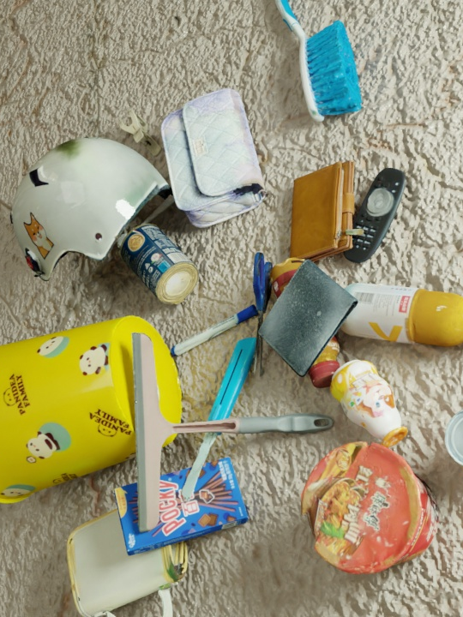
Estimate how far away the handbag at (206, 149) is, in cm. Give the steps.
Edge pixels: (193, 99), (227, 219)
Physical span across the view: about 18.8 cm
Apparent span = sqrt((227 - 193)^2 + (219 - 99)^2) = 125 px
Focal length: about 790 px
Depth = focal length * physical span / apparent span = 790 * 18.8 / 125 = 118.8 cm
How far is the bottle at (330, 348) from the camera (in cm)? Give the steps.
Edge pixels: (276, 264), (328, 387)
Physical span across the view: about 17.4 cm
Apparent span = sqrt((328 - 276)^2 + (387 - 264)^2) = 134 px
Depth = focal length * physical span / apparent span = 790 * 17.4 / 134 = 102.6 cm
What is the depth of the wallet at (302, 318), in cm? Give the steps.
Edge pixels: (332, 279), (277, 353)
Physical span across the view: about 11.6 cm
Apparent span = sqrt((332 - 277)^2 + (353 - 279)^2) = 92 px
Depth = focal length * physical span / apparent span = 790 * 11.6 / 92 = 99.6 cm
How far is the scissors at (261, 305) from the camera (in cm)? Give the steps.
Edge pixels: (263, 254), (259, 371)
Physical span across the view: about 15.7 cm
Apparent span = sqrt((263 - 259)^2 + (371 - 254)^2) = 117 px
Depth = focal length * physical span / apparent span = 790 * 15.7 / 117 = 106.0 cm
